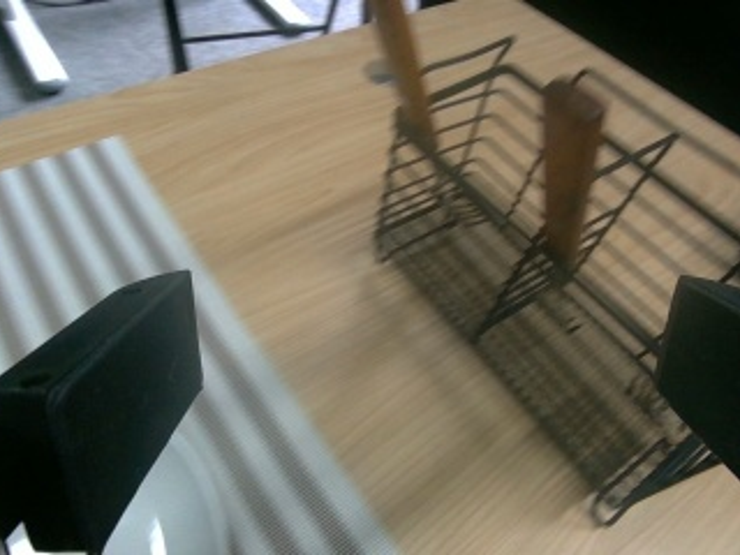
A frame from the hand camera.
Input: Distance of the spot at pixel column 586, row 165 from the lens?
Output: About 13.5 cm
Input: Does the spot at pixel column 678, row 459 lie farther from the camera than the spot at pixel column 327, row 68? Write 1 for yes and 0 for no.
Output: 0
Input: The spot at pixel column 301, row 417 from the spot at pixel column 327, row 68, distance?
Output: About 34.1 cm
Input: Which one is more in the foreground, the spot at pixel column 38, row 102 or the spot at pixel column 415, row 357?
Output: The spot at pixel column 415, row 357
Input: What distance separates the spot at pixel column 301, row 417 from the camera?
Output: About 27.3 cm
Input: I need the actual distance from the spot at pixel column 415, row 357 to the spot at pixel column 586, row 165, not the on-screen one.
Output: About 18.8 cm
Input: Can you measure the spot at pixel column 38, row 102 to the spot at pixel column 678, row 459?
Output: About 159.1 cm
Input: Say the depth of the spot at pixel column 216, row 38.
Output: About 137.1 cm
